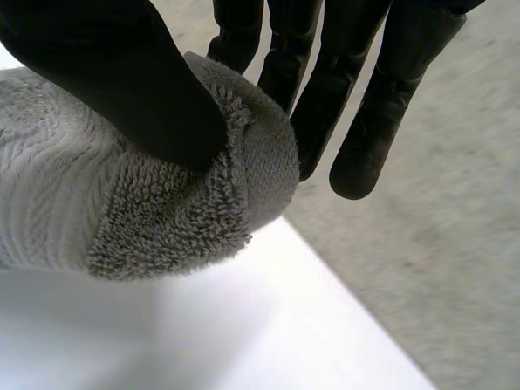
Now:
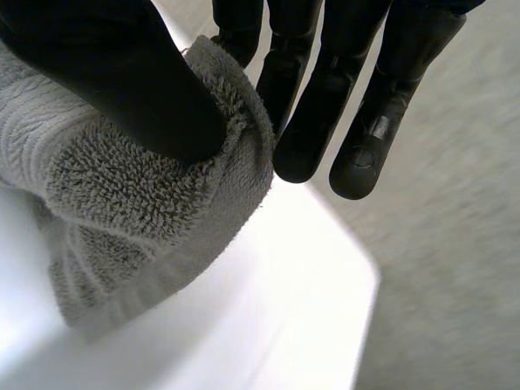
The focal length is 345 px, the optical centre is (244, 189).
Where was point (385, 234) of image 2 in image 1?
[474, 376]
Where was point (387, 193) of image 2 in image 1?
[471, 319]
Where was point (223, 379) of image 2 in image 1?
out of view
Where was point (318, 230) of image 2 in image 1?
[384, 376]
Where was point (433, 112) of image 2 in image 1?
out of view
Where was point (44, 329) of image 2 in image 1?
out of view
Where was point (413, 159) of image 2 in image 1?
[504, 275]
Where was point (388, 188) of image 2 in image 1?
[472, 312]
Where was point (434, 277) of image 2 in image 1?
out of view
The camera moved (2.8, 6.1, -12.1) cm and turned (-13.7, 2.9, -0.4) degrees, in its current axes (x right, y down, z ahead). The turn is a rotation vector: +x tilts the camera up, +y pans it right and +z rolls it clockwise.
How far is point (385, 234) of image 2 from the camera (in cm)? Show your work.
Match in image 1: (474, 376)
Lens distortion: small
With the camera's turn undone = (474, 376) rotated by (13.7, -2.9, 0.4) degrees = (430, 277)
Shift in x = 430 - 385 = 45 px
Pixels from centre = 430 - 244 = 186 px
Depth = (focal length · move right - pixels from centre · move ahead) / shift = (345 · 2.8 - 186 · (-12.1)) / 45 = (966 - (-2250.6)) / 45 = 3216.6 / 45 = 71.5 cm
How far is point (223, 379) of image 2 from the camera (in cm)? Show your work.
Match in image 1: out of view, so can't triangulate
Depth ≈ 34.0 cm
